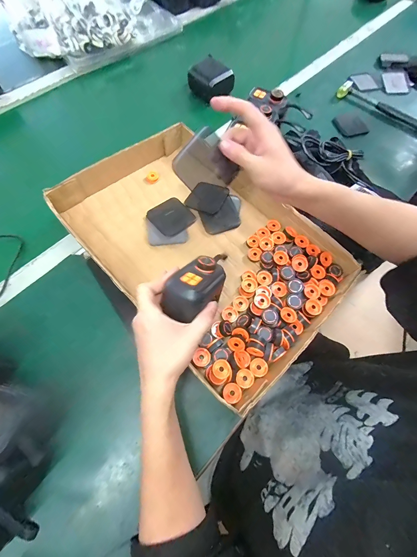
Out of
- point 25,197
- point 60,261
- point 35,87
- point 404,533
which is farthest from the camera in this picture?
point 25,197

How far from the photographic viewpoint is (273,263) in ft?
1.394

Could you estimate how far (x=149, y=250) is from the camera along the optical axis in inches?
17.41

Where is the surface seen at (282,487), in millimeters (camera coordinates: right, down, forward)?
(95, 266, 313)

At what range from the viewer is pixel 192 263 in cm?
31.2

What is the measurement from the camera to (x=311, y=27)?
117.8 centimetres

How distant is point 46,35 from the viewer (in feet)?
2.019

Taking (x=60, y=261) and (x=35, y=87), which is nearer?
(x=60, y=261)

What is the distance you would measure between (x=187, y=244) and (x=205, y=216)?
69 millimetres

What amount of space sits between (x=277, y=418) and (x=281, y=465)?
0.070 m

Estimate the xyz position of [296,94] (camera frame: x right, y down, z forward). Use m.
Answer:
(0.236, -0.495, 0.660)

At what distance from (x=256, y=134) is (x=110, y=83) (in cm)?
66.7

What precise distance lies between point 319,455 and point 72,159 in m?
0.978

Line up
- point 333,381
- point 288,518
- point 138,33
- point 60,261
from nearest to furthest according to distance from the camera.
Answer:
point 288,518, point 333,381, point 60,261, point 138,33

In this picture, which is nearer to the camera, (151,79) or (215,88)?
(215,88)

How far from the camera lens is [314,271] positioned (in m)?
0.427

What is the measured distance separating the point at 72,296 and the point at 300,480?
42.1 cm

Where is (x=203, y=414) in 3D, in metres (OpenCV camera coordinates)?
(-0.008, 0.207, 0.374)

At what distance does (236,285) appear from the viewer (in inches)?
16.77

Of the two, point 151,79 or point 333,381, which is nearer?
point 333,381

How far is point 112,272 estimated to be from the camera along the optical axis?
0.416 meters

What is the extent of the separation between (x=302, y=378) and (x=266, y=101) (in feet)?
1.772

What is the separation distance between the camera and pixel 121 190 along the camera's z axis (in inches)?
19.34
